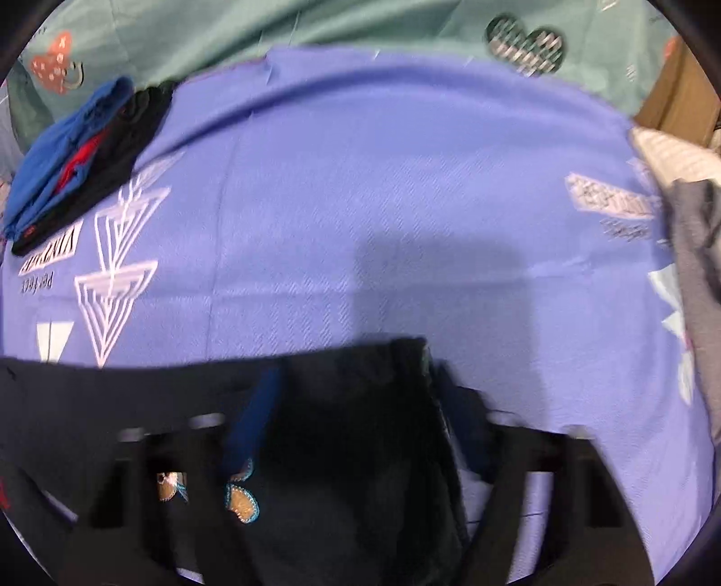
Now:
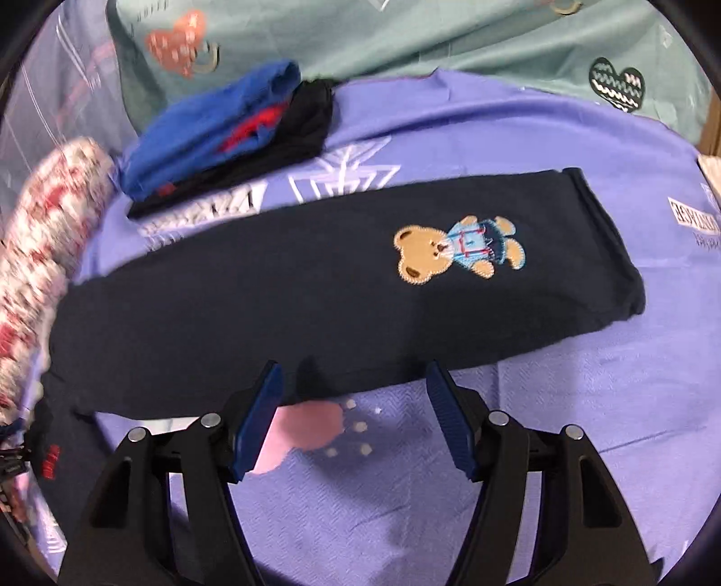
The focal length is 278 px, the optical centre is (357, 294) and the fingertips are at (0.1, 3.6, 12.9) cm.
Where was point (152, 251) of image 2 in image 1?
[23, 291]
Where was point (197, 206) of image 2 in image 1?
[48, 244]
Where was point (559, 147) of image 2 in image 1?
[402, 121]
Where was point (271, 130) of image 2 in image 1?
[88, 165]
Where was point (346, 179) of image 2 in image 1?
[127, 214]
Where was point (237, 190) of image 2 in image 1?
[68, 228]
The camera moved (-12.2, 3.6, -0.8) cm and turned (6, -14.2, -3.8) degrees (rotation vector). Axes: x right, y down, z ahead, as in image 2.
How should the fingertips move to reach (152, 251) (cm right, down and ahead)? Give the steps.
Match in image 1: (23, 291)
Lens distortion: too large to triangulate
Depth by eye ≈ 22.1 cm
Right of the camera ≈ -20.5 cm
Down from the camera ≈ -4.3 cm
Offset = (right, down, depth) - fingertips = (-20.5, -4.3, 22.1) - (0.1, 3.6, 12.9) = (-20.6, -7.9, 9.2) cm
Would closing now pinch that exact spot? no
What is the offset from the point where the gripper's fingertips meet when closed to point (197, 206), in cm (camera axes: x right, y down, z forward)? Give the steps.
Match in image 1: (48, 244)
Lens distortion: too large to triangulate
Depth by eye ≈ 23.7 cm
Right of the camera ≈ -16.1 cm
Down from the camera ≈ -8.9 cm
Offset = (right, down, depth) - fingertips = (-16.1, -8.9, 23.7) - (0.1, 3.6, 12.9) = (-16.2, -12.5, 10.8) cm
Would closing now pinch that exact spot? no
